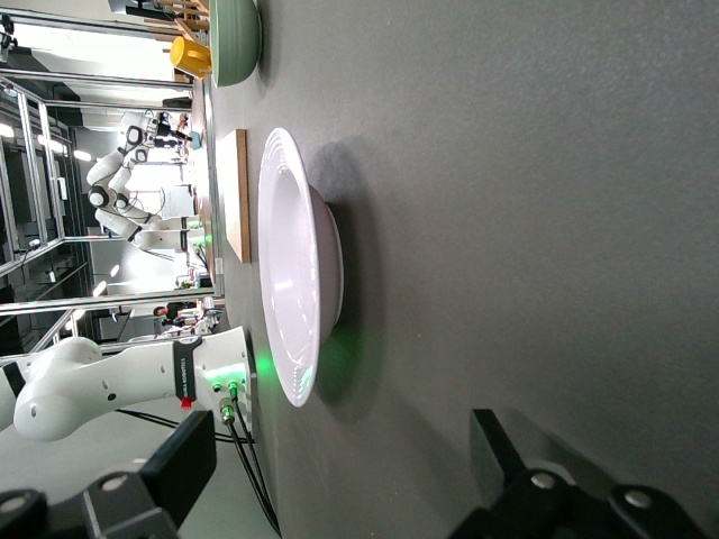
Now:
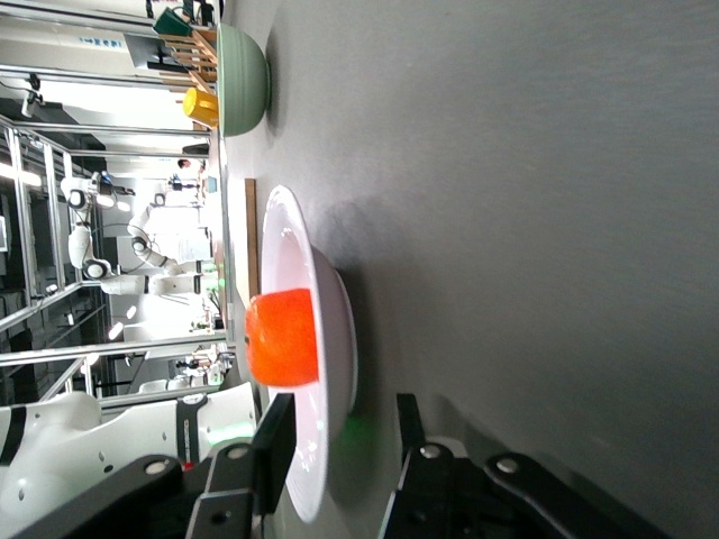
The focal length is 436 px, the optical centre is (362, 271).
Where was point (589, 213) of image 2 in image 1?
[504, 134]
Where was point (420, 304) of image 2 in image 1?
[395, 219]
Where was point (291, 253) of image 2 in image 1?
[287, 189]
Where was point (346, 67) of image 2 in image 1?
[336, 23]
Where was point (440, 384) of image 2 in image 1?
[409, 278]
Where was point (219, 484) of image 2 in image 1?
on the gripper
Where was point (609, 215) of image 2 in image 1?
[515, 133]
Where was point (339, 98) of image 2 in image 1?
[330, 50]
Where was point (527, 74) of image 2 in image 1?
[471, 34]
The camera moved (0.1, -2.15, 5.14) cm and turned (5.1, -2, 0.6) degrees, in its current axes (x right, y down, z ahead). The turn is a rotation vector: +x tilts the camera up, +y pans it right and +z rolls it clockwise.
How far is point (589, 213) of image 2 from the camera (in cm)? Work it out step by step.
Match in image 1: (504, 134)
Lens distortion: small
Corrected for the turn = (504, 134) rotated by (-5.1, 2, -0.6) degrees = (516, 173)
Disparity in x = 516 - 589 = -73 px
Pixels from centre = 516 - 362 = 154 px
Depth = (focal length * move right - pixels from centre * move ahead) / disparity = (436 * 0.1 - 154 * 5.14) / (-73) = (43.6 - 791.56) / (-73) = -747.96 / (-73) = 10.2 cm
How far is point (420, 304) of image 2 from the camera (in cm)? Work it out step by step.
Match in image 1: (395, 219)
Lens distortion: small
Corrected for the turn = (395, 219) rotated by (-5.1, 2, -0.6) degrees = (410, 258)
Disparity in y = 258 - 304 = -46 px
Pixels from centre = 258 - 271 = -13 px
Depth = (focal length * move down - pixels from centre * move ahead) / disparity = (436 * (-2.15) - (-13) * 5.14) / (-46) = (-937.4 - (-66.82)) / (-46) = -870.58 / (-46) = 18.9 cm
